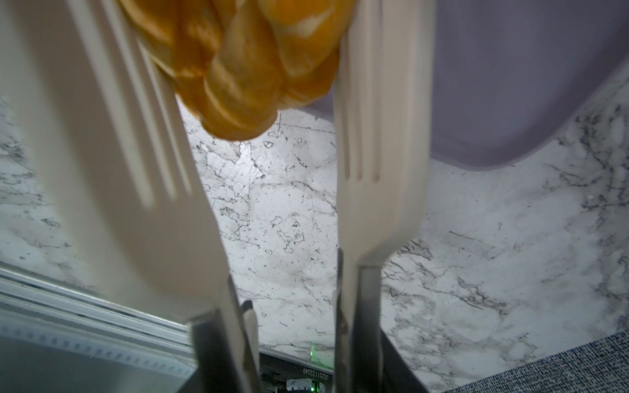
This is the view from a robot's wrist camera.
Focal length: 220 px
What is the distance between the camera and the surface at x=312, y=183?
5.6in
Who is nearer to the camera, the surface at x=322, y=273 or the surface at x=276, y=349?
the surface at x=322, y=273
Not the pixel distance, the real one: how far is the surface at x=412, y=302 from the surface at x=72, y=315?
13.6in
